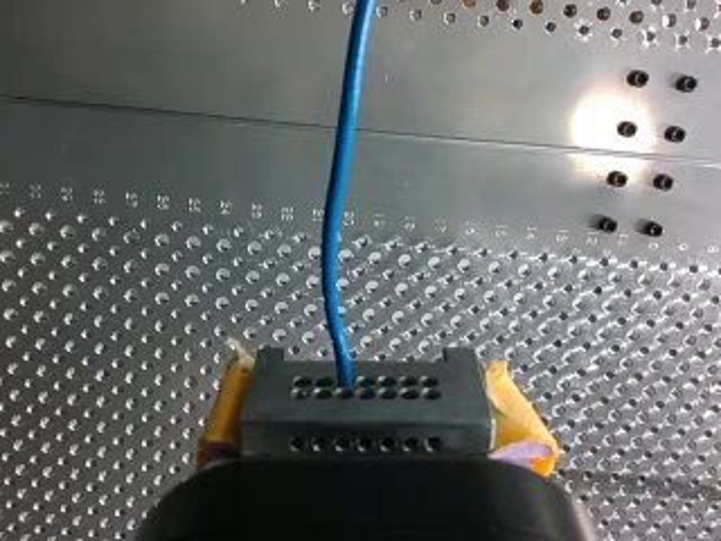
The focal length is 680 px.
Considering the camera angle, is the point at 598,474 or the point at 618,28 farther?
the point at 598,474

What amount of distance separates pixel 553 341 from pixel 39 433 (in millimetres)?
368

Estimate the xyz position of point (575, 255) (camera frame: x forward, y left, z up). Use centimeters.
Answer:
(44.9, -14.2, 1.0)

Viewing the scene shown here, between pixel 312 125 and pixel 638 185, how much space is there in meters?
0.21

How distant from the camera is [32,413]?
47.7 cm

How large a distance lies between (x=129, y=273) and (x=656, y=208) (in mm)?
346

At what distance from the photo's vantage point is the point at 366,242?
44.7 centimetres

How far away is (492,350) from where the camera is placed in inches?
18.37

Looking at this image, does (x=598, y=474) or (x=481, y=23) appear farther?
(x=598, y=474)

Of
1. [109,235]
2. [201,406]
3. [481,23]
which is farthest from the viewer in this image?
[201,406]

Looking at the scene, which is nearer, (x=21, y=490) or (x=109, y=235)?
(x=109, y=235)

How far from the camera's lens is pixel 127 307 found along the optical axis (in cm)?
45.5

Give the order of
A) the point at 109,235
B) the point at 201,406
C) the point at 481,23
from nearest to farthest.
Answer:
the point at 481,23 → the point at 109,235 → the point at 201,406

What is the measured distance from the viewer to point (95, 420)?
47.8cm

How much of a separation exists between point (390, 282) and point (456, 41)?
15.5 centimetres

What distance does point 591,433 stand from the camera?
0.48m

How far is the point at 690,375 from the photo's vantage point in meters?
0.47

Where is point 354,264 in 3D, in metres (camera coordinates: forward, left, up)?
(0.449, 0.004, 0.004)

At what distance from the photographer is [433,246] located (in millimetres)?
446

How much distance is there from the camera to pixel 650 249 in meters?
0.45

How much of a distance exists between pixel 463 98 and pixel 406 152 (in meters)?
0.05

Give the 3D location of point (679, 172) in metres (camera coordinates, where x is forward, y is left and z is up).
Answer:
(0.434, -0.201, 0.062)

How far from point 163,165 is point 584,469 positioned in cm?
36.3
